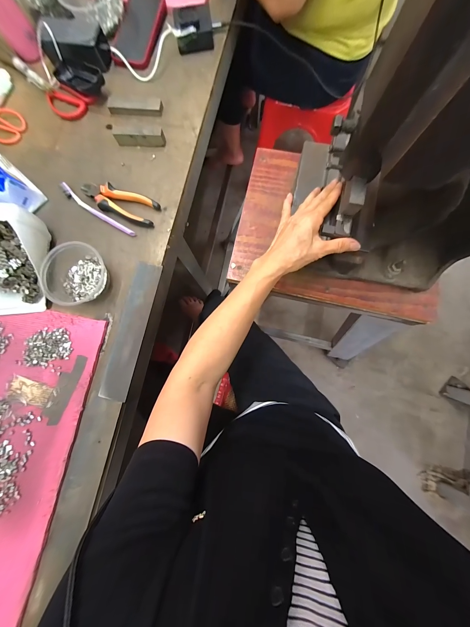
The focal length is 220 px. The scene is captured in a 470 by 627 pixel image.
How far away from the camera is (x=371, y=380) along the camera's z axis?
1030mm

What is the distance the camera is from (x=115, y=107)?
454mm

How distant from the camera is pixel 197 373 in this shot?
30.9cm

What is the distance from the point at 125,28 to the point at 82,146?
0.287 m

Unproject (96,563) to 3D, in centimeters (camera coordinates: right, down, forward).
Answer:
(-9.8, 17.7, 15.9)

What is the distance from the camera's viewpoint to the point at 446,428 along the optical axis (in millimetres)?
985

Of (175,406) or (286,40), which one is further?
(286,40)

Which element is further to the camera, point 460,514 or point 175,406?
point 460,514

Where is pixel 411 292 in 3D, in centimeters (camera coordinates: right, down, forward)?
(33.7, -3.9, 42.8)

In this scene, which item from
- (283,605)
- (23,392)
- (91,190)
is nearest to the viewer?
(283,605)

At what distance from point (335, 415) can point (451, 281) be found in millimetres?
1075

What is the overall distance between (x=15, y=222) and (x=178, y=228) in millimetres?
259

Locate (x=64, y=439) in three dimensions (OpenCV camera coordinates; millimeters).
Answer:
(-284, 210, 374)

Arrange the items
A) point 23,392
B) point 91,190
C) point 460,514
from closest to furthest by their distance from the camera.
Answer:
point 23,392
point 91,190
point 460,514

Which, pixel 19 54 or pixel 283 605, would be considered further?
pixel 19 54

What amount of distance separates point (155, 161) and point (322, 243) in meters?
0.375

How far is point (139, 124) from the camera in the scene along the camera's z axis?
1.473 feet

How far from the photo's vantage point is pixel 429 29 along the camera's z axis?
154 mm

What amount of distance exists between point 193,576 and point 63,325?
0.399 meters

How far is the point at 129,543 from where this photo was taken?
17.3cm

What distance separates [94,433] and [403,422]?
3.924ft

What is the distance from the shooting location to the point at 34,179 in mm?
442

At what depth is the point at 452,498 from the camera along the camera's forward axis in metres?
0.885
